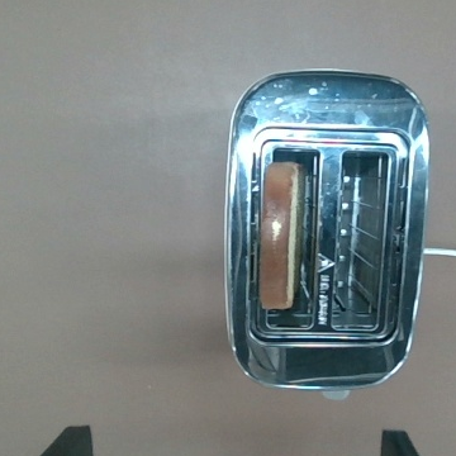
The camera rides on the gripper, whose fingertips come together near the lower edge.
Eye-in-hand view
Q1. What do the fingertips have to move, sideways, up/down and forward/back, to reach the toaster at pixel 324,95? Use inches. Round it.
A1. Roughly 2 inches to the right, 6 inches up and 8 inches forward.

